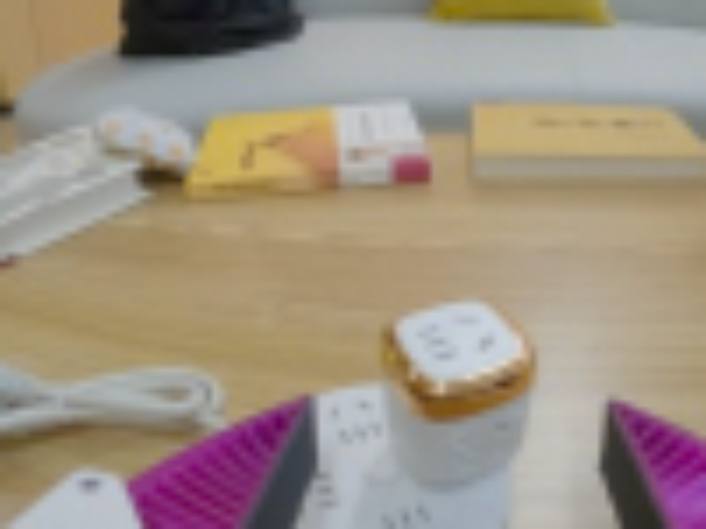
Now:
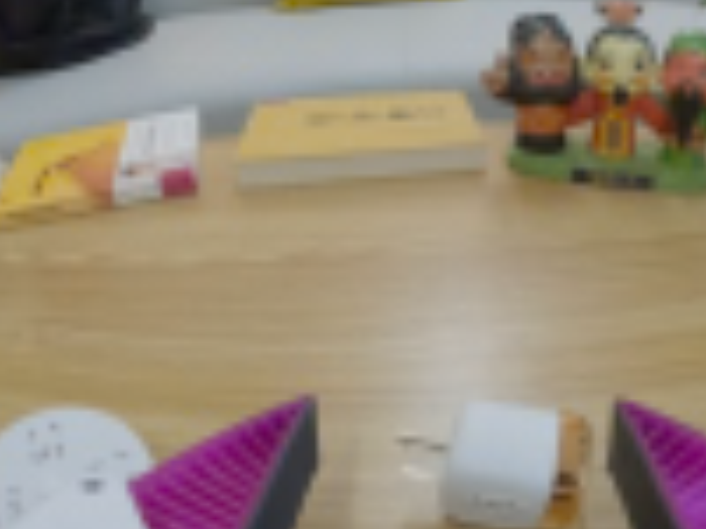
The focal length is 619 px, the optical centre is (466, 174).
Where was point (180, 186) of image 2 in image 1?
[413, 173]
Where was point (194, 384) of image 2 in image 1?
hidden
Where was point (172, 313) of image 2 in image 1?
[440, 294]
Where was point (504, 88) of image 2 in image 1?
out of view
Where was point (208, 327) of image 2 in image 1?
hidden
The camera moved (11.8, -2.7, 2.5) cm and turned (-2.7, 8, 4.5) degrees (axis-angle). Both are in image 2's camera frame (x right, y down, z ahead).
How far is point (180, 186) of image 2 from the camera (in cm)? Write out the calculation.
Match in image 1: (413, 173)
Lens distortion: too large to triangulate
Estimated depth ~ 46.6 cm
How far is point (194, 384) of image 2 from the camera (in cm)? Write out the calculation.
Match in image 1: hidden, so can't triangulate
Estimated depth ~ 29.3 cm
